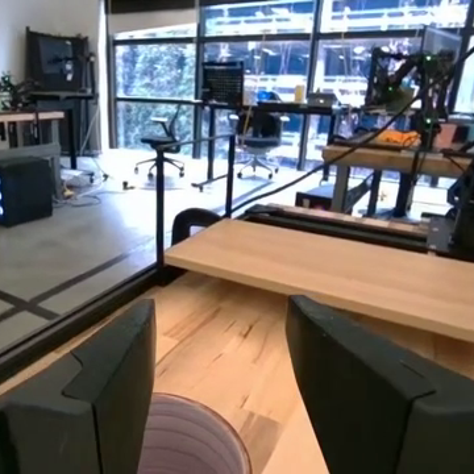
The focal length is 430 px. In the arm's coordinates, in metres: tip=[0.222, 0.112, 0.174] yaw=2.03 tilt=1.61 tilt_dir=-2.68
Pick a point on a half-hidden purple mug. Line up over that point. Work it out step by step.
Half-hidden purple mug: at (188, 435)
Where the gripper would land: below the image
Gap right in the image: about -0.002 m
Gap up in the image: about 0.069 m
Image right, in the arm's axes = (cos(yaw), sin(yaw)) = (cos(2.03), sin(2.03)) = (-0.443, 0.896)
Image up, in the arm's axes = (-sin(yaw), cos(yaw)) = (-0.896, -0.443)
Move = gap right * image right + gap up * image up = -0.002 * (-0.443, 0.896) + 0.069 * (-0.896, -0.443) = (-0.061, -0.032) m
New position = tip + move = (0.222, 0.112) + (-0.061, -0.032) = (0.161, 0.080) m
Distance to move = sqrt((-0.061)^2 + (-0.032)^2) = 0.069 m
Lined up to begin with (within 0.02 m)? 0.069 >= 0.02, so no
